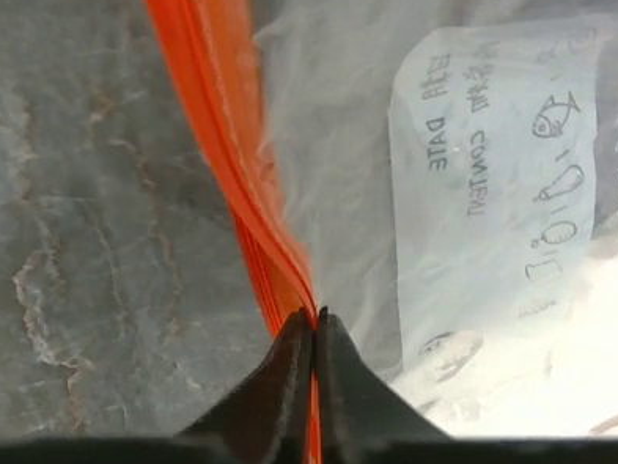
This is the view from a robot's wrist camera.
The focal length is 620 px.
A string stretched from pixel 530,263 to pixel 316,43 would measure 4.0 inches.
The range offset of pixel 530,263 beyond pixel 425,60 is 2.2 inches.
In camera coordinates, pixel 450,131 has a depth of 5.5 inches.
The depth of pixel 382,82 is 4.9 inches.
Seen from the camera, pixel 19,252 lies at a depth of 5.0 inches.
